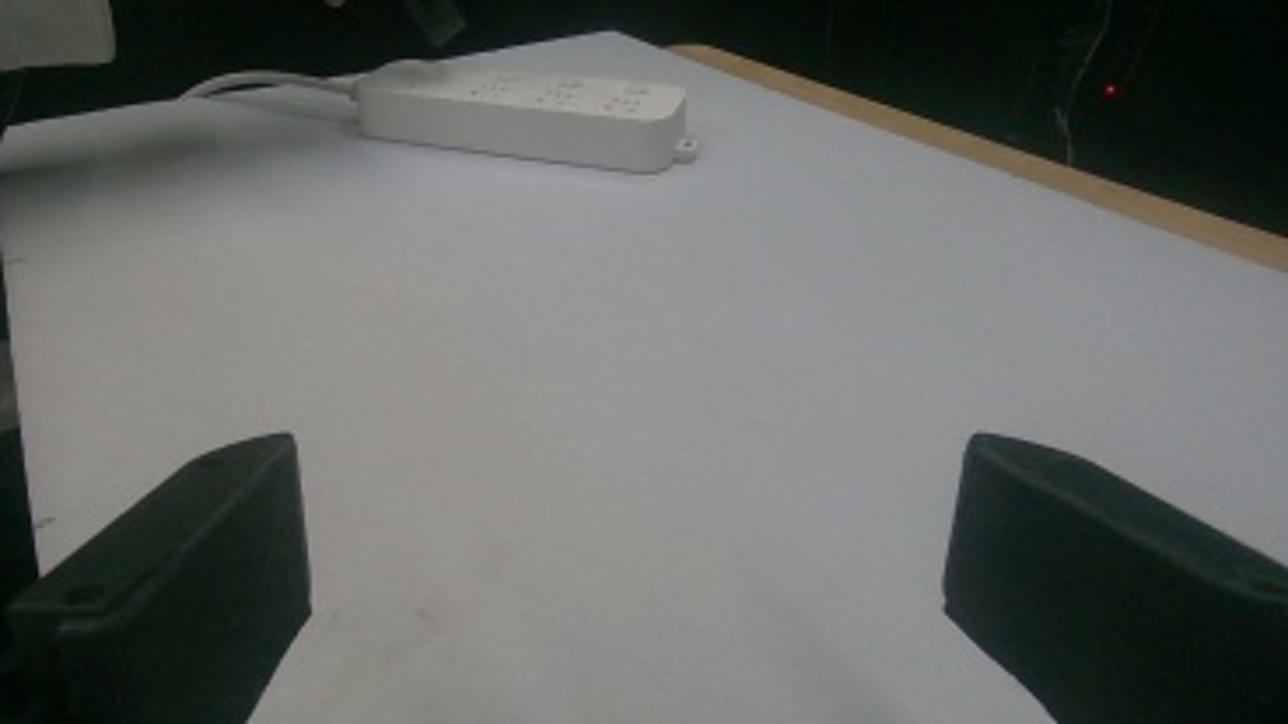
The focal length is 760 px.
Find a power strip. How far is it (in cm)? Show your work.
Pixel: (603, 124)
Endpoints: (357, 99), (684, 131)
Size in the image = sqrt((684 - 357)^2 + (131 - 99)^2) = 329 px
Physical size: about 19.6 cm
Distance = focal length * physical size / size in the image = 760 * 19.6 / 329 = 45.3 cm
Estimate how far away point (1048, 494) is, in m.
0.08
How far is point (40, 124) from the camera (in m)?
0.49
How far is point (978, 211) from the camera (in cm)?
39.4
